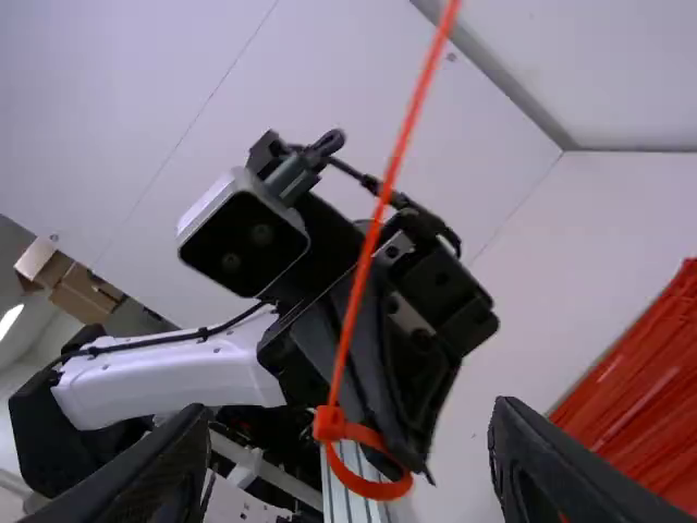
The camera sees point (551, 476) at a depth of 68mm.
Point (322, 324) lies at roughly 178mm from the camera.
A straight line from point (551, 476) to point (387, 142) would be 806mm long.
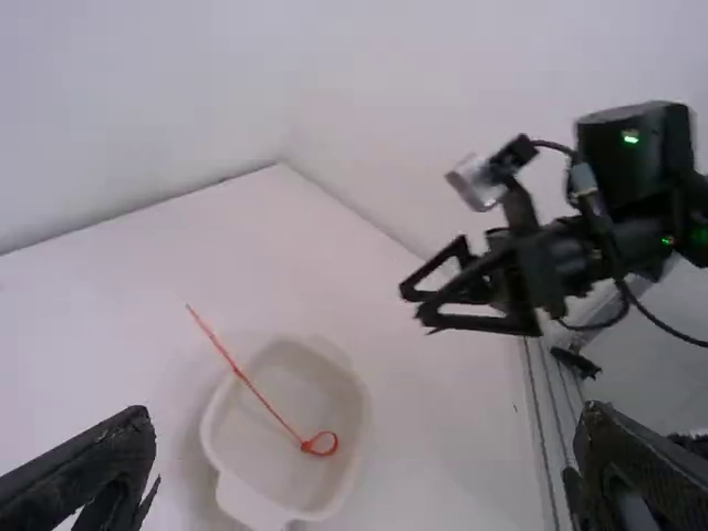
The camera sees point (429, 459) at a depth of 517mm.
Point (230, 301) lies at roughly 545mm from the camera.
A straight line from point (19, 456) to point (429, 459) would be 399mm long.
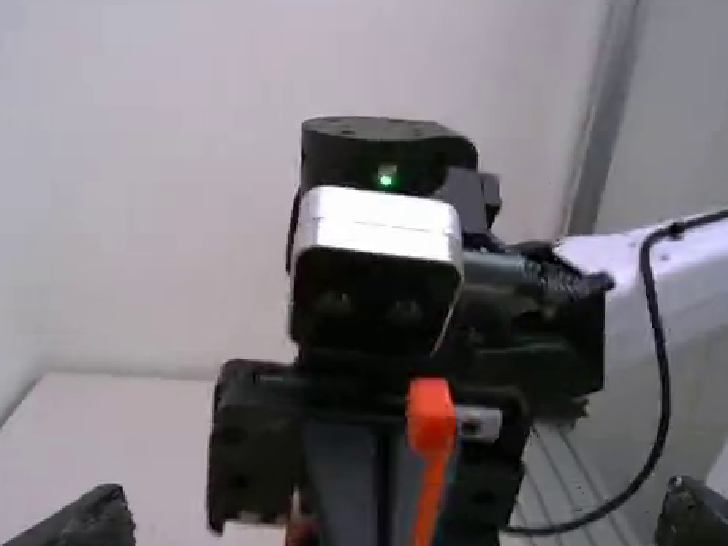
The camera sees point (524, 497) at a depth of 759mm.
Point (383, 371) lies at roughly 209mm from the camera.
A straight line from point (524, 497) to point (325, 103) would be 576mm long.
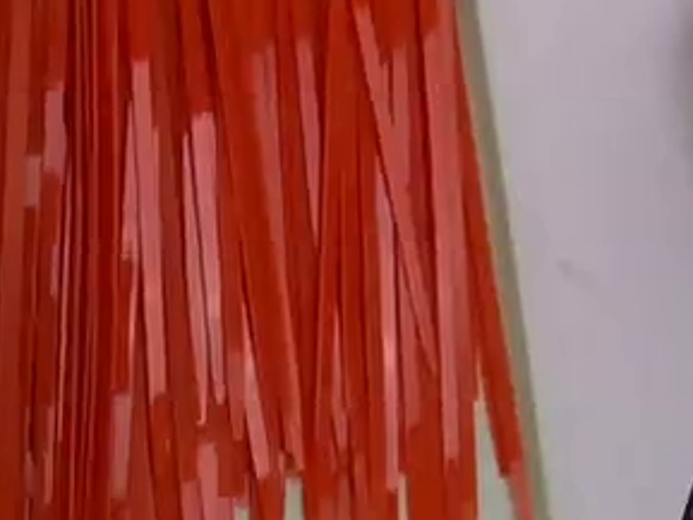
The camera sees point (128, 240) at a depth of 274mm.
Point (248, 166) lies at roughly 285mm from the camera.
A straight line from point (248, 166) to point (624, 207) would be 144mm long.
